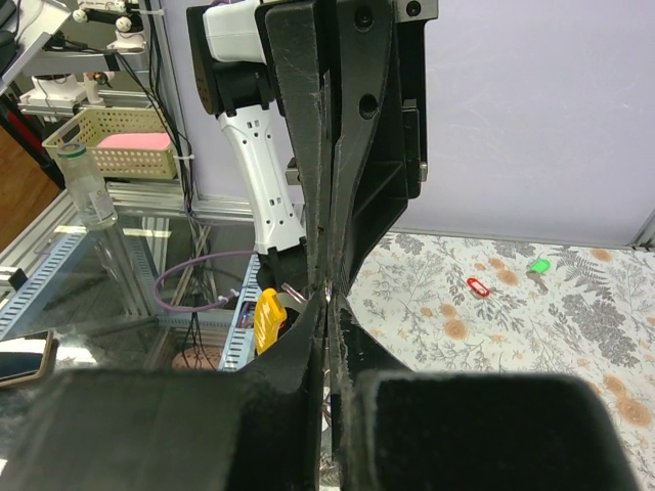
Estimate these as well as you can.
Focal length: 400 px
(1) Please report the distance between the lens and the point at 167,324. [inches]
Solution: ~25.3 in.
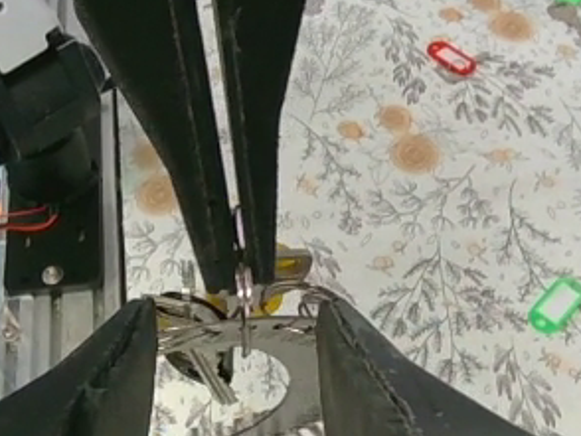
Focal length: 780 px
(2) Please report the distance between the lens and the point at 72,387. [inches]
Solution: ~3.8 in.
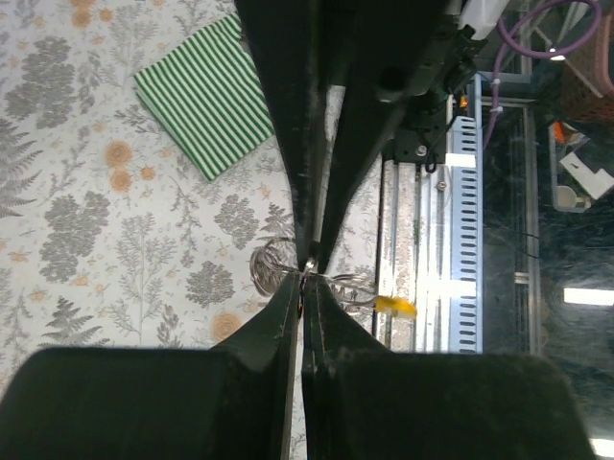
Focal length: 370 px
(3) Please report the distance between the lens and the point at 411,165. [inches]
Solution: ~19.9 in.
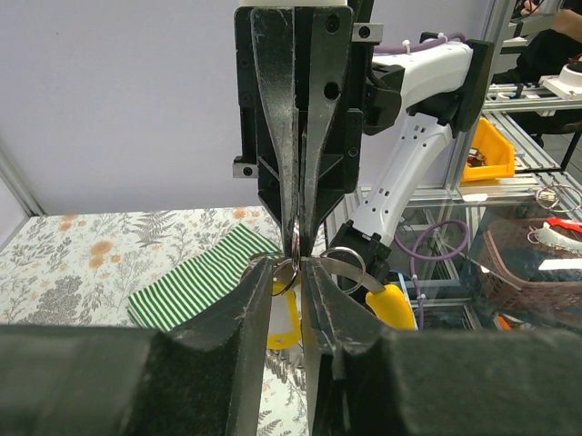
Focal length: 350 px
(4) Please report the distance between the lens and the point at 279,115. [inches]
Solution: ~6.6 in.
